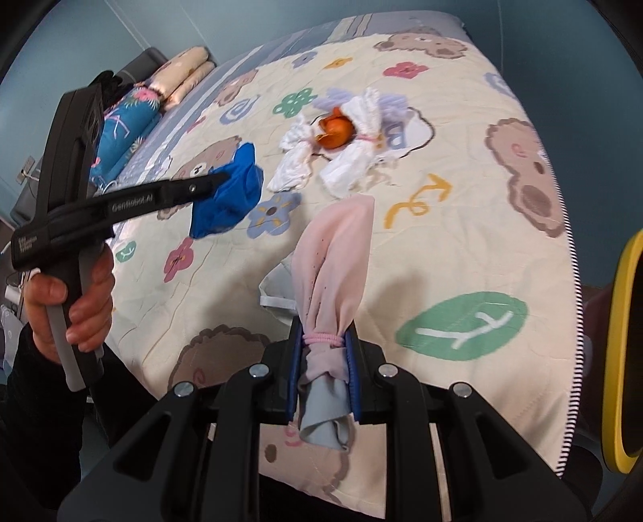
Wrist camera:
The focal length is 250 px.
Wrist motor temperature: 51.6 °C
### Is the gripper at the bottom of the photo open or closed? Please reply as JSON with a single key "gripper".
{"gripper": "closed"}

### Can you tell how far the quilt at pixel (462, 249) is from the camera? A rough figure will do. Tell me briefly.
186mm from the camera.

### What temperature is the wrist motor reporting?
The wrist motor is reporting 51.6 °C.

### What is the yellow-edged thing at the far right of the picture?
A rounded yellow frame, only partly in view

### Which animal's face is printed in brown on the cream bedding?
A bear

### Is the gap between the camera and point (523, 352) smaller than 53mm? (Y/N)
N

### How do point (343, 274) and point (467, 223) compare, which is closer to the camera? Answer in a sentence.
That's point (343, 274).

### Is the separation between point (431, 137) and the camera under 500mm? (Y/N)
Y

